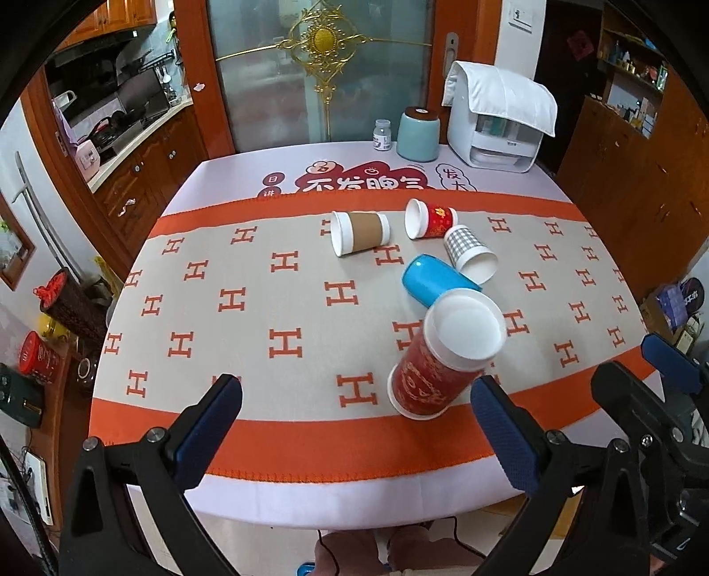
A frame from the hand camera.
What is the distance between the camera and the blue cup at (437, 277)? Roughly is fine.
I'd estimate 38 centimetres.
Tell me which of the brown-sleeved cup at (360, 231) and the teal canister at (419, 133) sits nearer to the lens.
The brown-sleeved cup.
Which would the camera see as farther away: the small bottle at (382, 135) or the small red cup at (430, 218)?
the small bottle
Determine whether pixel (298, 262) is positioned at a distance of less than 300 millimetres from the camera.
no
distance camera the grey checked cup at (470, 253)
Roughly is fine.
40 centimetres.
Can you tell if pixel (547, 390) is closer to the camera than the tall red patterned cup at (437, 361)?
no
